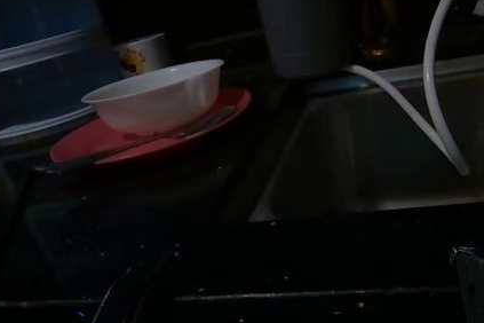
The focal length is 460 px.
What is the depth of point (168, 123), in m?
0.465
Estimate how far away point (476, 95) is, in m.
0.570
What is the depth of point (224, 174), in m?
0.344
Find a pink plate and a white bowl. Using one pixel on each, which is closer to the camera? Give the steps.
Pink plate: at (93, 136), depth ~ 51.1 cm
White bowl: at (159, 101), depth ~ 44.6 cm
Depths: 44.6 < 51.1
Answer: white bowl
